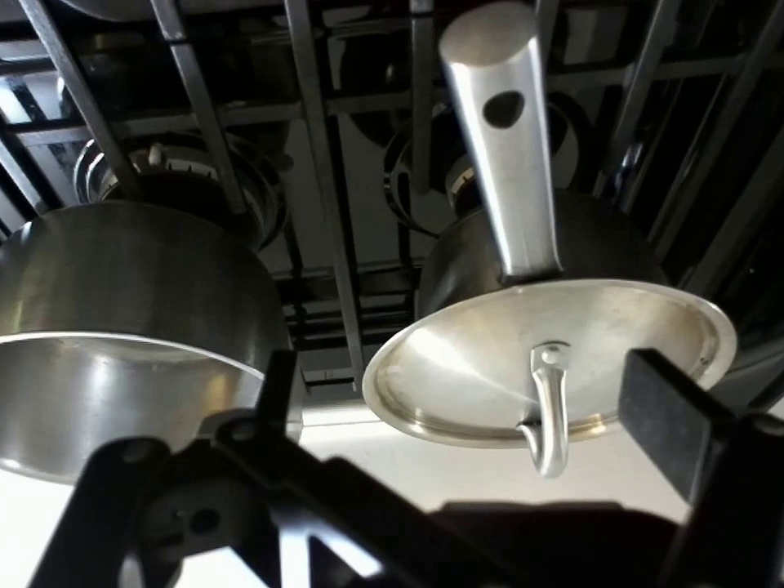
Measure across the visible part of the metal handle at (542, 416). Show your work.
Real size ≈ 6.7 cm
Endpoints: (541, 474), (544, 344)
Size in pixels = √((544 - 541)² + (474 - 344)²) = 130 px
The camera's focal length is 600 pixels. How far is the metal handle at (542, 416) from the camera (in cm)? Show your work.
Distance from the camera = focal length · real size / size in pixels = 600 · 6.7 / 130 = 30.9 cm
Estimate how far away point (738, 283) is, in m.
0.42
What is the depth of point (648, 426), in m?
0.15
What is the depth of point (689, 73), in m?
0.28
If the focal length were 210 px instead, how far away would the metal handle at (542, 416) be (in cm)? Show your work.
Distance from the camera = focal length · real size / size in pixels = 210 · 6.7 / 130 = 10.8 cm
